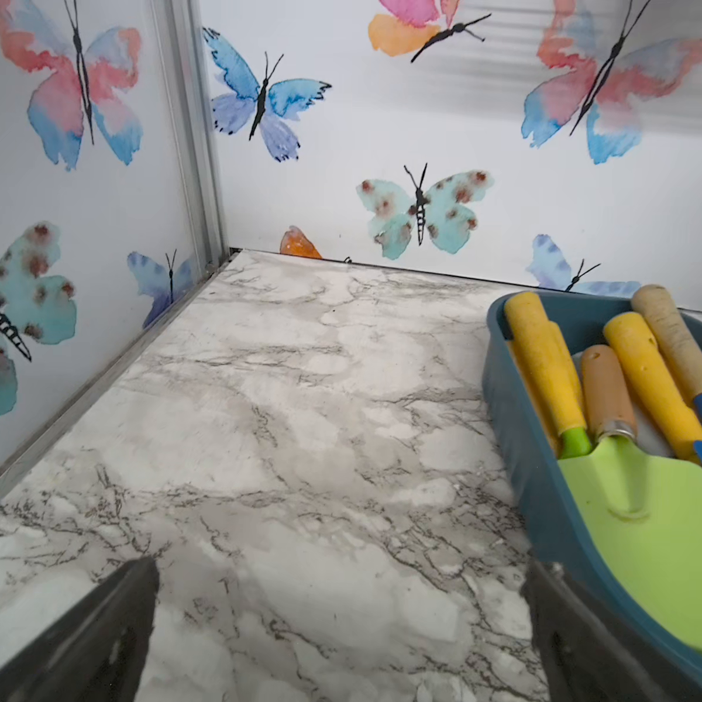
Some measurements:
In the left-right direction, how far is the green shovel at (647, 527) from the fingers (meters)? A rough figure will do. right: 0.14 m
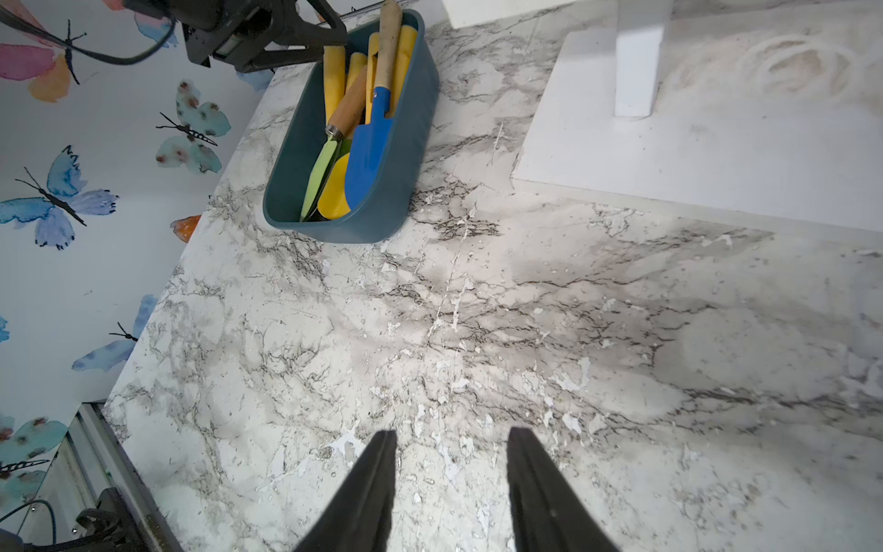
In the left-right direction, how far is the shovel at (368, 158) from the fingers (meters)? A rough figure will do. left: 0.07 m
